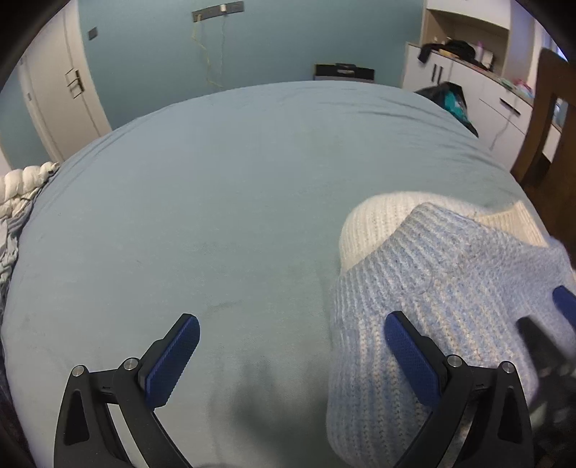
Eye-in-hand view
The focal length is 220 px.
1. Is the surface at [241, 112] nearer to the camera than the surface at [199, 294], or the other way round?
The surface at [199, 294], it seems.
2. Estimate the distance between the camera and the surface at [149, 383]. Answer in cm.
I'd estimate 5.8 cm.
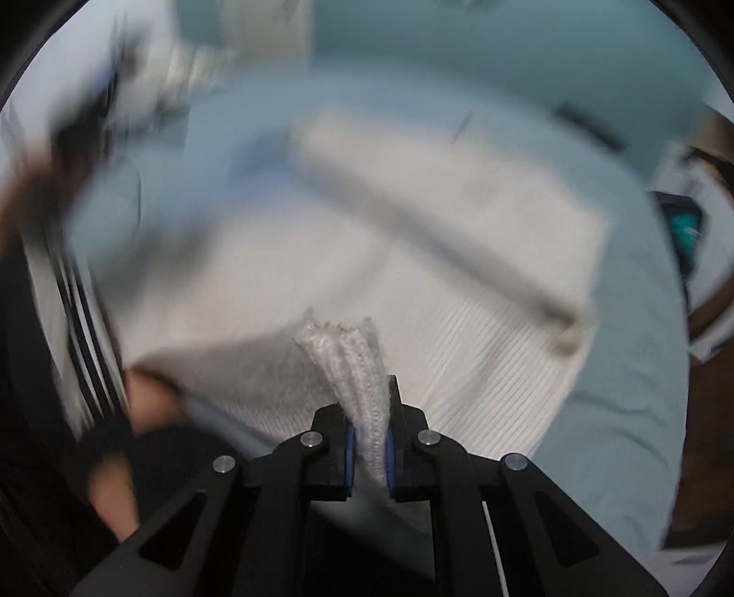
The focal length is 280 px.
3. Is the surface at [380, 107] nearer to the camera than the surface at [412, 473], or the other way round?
The surface at [412, 473], it seems.
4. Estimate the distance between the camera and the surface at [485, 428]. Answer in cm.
I'd estimate 18.9 cm.
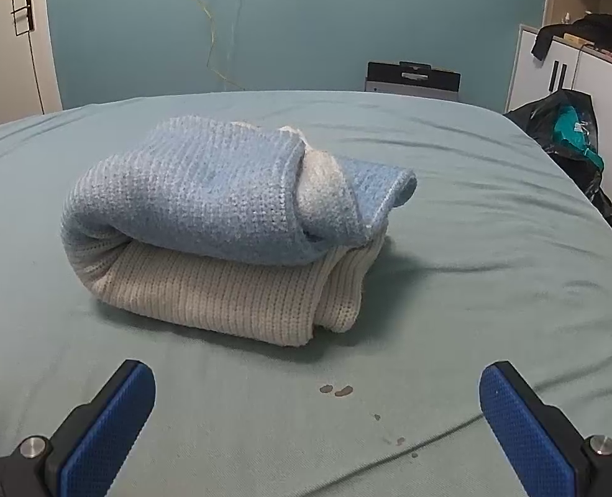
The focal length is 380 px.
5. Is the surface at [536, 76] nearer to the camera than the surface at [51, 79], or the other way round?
The surface at [536, 76], it seems.
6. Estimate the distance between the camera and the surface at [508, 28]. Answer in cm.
I'd estimate 142.8 cm.
